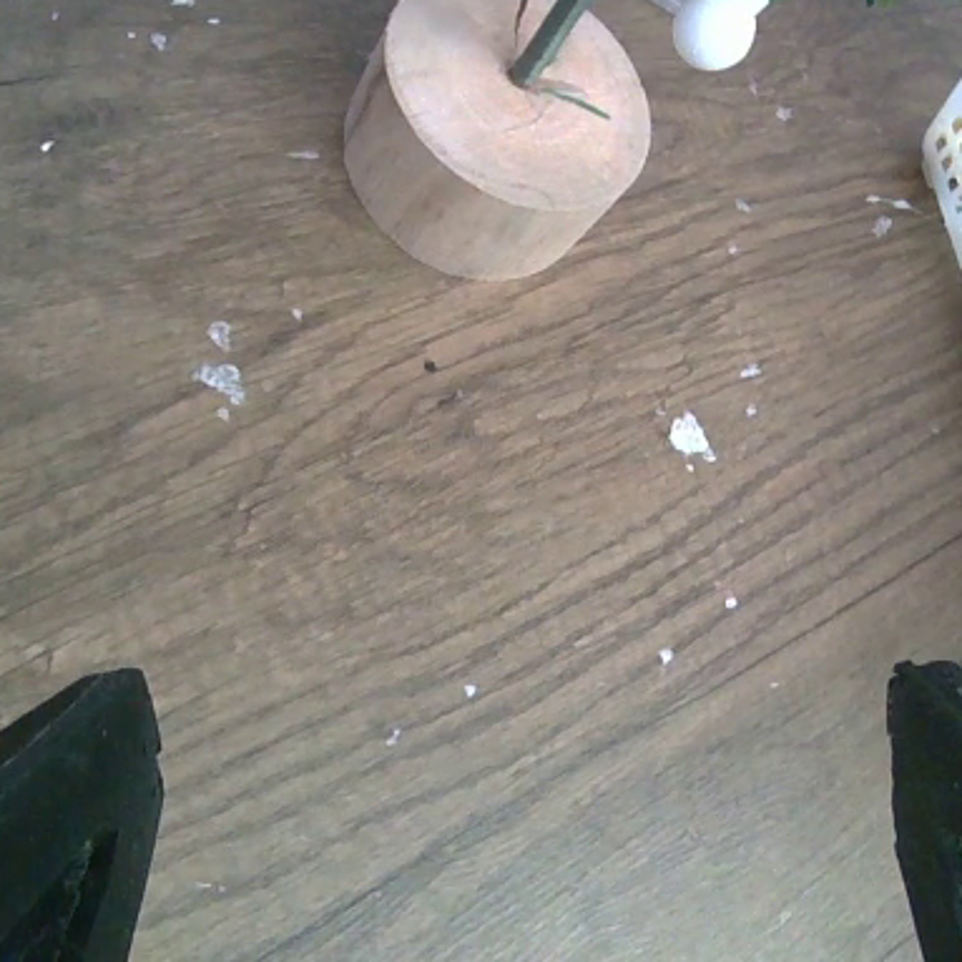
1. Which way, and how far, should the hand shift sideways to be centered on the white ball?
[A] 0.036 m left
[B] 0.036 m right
B
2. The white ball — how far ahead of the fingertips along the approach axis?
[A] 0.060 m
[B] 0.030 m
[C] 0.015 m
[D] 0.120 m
D
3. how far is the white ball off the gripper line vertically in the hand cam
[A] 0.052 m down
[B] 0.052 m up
B
